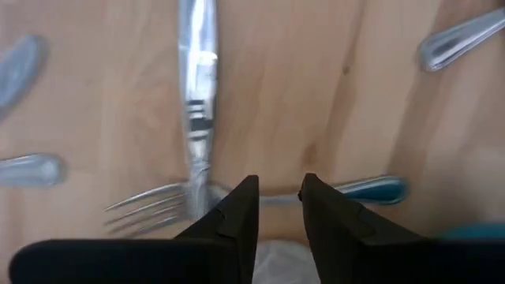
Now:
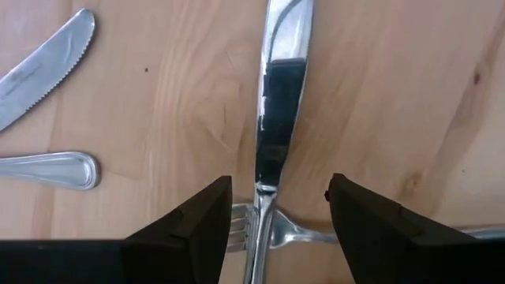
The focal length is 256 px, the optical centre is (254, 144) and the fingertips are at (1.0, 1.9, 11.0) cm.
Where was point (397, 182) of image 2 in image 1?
[301, 152]
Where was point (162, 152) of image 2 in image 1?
[113, 146]
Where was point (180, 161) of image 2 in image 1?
[128, 151]
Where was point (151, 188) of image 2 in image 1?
[107, 177]
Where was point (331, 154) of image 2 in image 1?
[247, 134]
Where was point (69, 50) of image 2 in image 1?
[18, 70]
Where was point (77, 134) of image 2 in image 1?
[37, 140]
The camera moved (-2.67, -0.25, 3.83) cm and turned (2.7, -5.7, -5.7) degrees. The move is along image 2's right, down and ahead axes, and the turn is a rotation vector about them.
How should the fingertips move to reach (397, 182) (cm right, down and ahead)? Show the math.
In image 1: (301, 152)
Lens distortion: small
Corrected for the turn = (301, 152) rotated by (-2.7, 5.7, 5.7) degrees = (326, 170)
Shift in x = 326 - 397 = -71 px
Pixels from centre = 326 - 254 = 72 px
Depth = (focal length * move right - pixels from centre * move ahead) / shift = (256 * (-2.67) - 72 * 3.83) / (-71) = (-683.52 - 275.76) / (-71) = -959.28 / (-71) = 13.5 cm
Right of the camera = (x - centre x) * depth / focal length = (397 - 254) * 13.5 / 256 = 7.5 cm
Down from the camera = (y - centre y) * depth / focal length = (182 - 144) * 13.5 / 256 = 2.0 cm
From the fingertips = (right, down, depth) - fingertips = (7.5, 2.0, 13.5) - (1.0, 1.9, 11.0) = (6.5, 0.1, 2.5) cm
Would closing now pinch that exact spot? no
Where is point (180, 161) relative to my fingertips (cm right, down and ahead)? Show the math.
In image 1: (128, 151)
Lens distortion: small
Corrected for the turn = (128, 151) rotated by (-2.7, 5.7, 5.7) degrees = (157, 152)
Shift in x = 157 - 180 = -23 px
Pixels from centre = 157 - 254 = -97 px
Depth = (focal length * move right - pixels from centre * move ahead) / shift = (256 * (-2.67) - (-97) * 3.83) / (-23) = (-683.52 - (-371.51)) / (-23) = -312.01 / (-23) = 13.6 cm
Right of the camera = (x - centre x) * depth / focal length = (180 - 254) * 13.6 / 256 = -3.9 cm
Down from the camera = (y - centre y) * depth / focal length = (161 - 144) * 13.6 / 256 = 0.9 cm
From the fingertips = (right, down, depth) - fingertips = (-3.9, 0.9, 13.6) - (1.0, 1.9, 11.0) = (-4.9, -1.0, 2.6) cm
Would closing now pinch that exact spot? no
